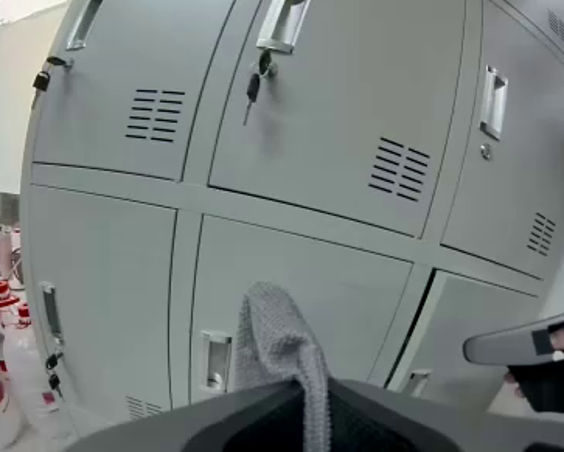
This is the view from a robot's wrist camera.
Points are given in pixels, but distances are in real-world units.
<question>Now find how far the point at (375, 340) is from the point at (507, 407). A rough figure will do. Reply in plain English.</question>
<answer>38 centimetres or so.</answer>
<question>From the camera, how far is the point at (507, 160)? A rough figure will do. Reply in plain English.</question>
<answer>I'd estimate 25 centimetres.</answer>
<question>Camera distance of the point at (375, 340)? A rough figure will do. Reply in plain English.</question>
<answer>I'd say 27 centimetres.</answer>
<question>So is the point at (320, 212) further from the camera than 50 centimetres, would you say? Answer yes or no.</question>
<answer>no</answer>
